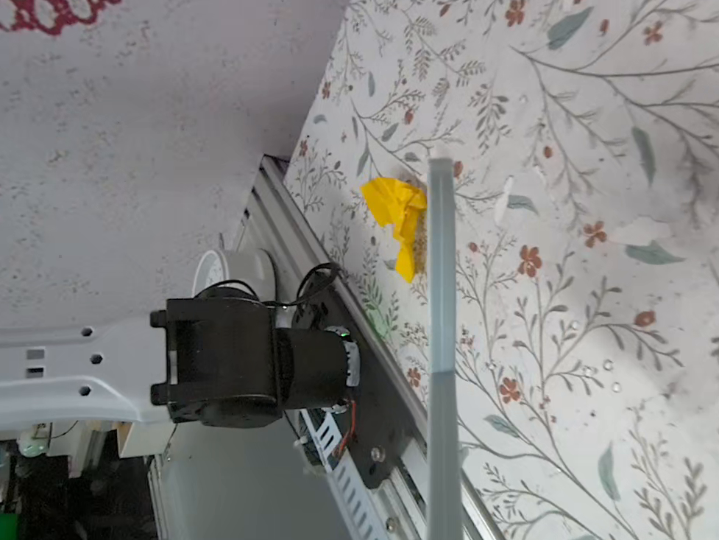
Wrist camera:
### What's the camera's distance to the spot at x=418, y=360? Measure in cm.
~37.3 cm

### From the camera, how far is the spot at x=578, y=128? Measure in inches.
~11.1 in

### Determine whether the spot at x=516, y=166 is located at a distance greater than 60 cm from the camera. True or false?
false

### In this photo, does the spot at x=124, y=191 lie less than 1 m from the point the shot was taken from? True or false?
true

